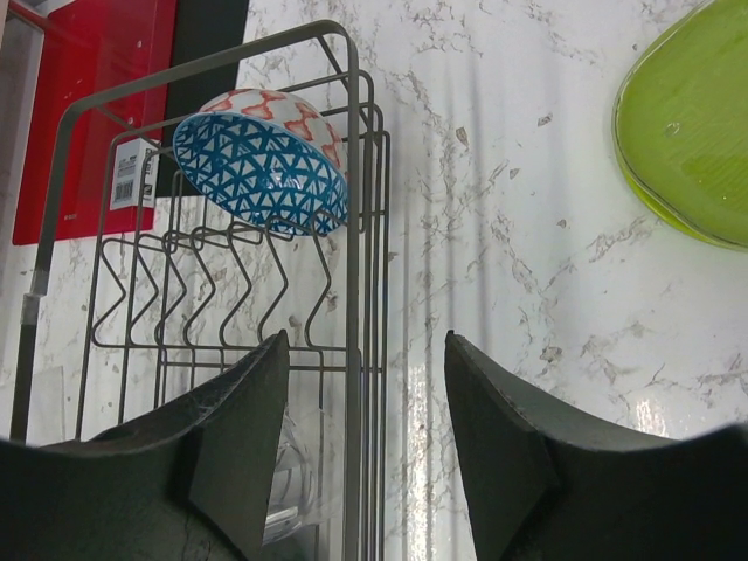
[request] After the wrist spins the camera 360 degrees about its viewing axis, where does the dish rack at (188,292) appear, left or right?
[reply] Left
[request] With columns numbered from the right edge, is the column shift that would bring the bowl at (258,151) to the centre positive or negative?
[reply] Negative
